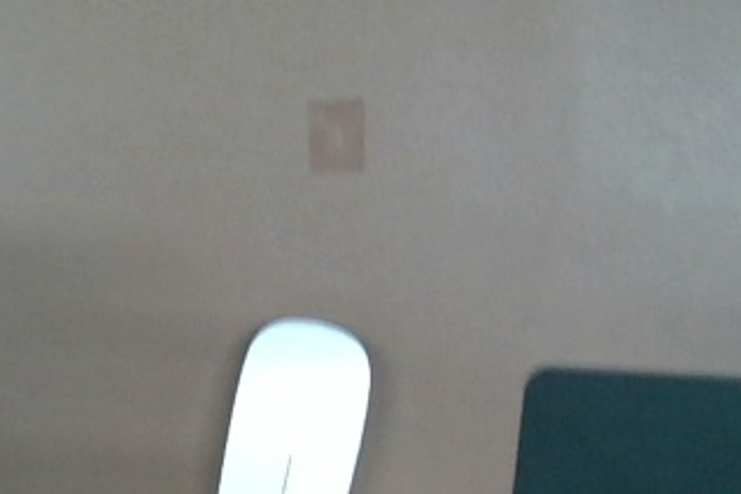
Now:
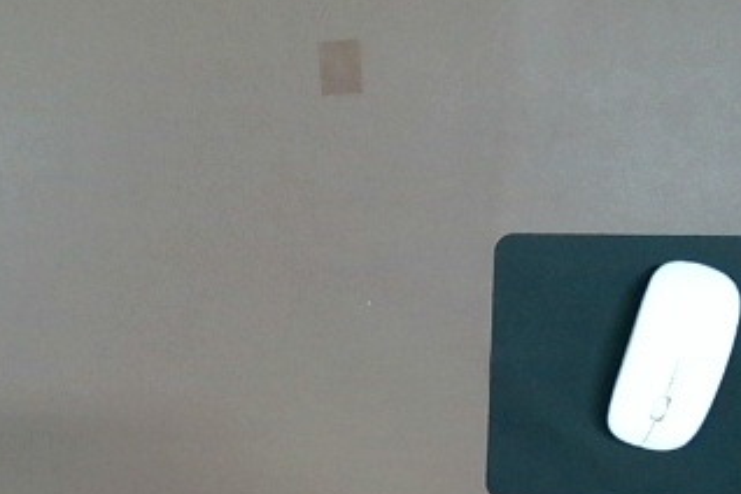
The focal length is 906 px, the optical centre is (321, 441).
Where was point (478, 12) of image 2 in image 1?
[525, 75]
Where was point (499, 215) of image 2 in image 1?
[534, 341]
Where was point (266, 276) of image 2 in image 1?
[225, 405]
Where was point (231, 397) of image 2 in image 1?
out of view
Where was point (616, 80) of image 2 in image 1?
[696, 176]
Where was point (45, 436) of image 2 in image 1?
out of view
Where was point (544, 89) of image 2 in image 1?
[602, 183]
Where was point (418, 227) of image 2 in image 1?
[427, 351]
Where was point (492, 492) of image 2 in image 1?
out of view
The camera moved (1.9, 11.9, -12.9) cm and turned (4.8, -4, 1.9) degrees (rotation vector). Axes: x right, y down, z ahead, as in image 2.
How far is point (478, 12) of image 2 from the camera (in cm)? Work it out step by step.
Same point in image 1: (525, 75)
Lens distortion: small
Without the rotation = (525, 75) rotated by (-4.8, 4, -1.9) degrees = (574, 148)
Shift in y = 148 - 12 = 136 px
Pixels from centre = 148 - 441 = -293 px
Depth = (focal length × move down - pixels from centre × move ahead) / shift = (906 × 11.9 - (-293) × (-12.9)) / 136 = (10781.4 - 3779.7) / 136 = 7001.7 / 136 = 51.5 cm
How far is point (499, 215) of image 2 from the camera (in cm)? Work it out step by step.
Same point in image 1: (534, 341)
Lens distortion: small
Without the rotation = (534, 341) rotated by (-4.8, 4, -1.9) degrees = (598, 408)
Shift in y = 408 - 215 = 193 px
Pixels from centre = 408 - 441 = -33 px
Depth = (focal length × move down - pixels from centre × move ahead) / shift = (906 × 11.9 - (-33) × (-12.9)) / 193 = (10781.4 - 425.7) / 193 = 10355.7 / 193 = 53.7 cm
